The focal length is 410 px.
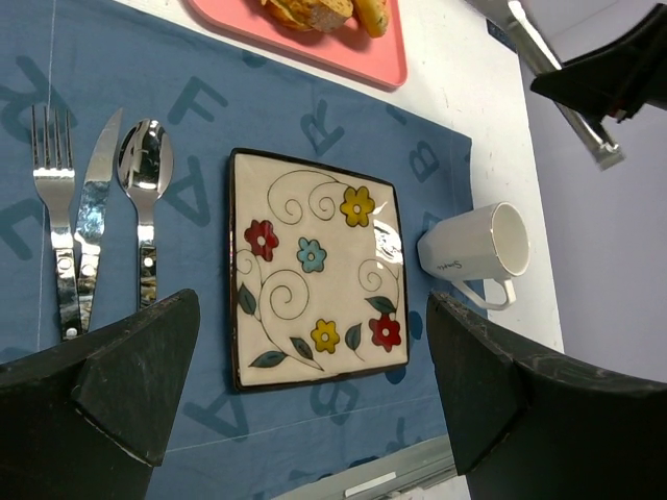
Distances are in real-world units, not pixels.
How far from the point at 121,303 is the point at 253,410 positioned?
0.141 metres

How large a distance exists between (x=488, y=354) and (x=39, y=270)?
0.291 m

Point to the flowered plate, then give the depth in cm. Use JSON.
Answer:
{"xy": [313, 208], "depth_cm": 41.7}

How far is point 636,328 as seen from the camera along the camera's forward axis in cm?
70.3

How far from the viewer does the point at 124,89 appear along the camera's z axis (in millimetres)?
328

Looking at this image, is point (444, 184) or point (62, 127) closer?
point (62, 127)

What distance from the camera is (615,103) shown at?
15.45 inches

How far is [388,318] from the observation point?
45.2cm

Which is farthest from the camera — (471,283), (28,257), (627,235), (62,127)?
(627,235)

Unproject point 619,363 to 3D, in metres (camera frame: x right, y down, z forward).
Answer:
(0.523, 0.194, 0.719)

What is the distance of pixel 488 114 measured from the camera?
70.8cm

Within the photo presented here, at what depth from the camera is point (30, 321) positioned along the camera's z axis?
26.5cm

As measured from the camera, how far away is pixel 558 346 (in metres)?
0.732

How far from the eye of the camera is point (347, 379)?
16.40 inches

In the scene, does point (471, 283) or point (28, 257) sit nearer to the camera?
point (28, 257)

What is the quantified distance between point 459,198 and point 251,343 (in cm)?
39.2

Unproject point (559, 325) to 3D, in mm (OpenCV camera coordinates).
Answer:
(431, 132, 748)

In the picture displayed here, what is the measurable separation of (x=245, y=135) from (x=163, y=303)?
297mm
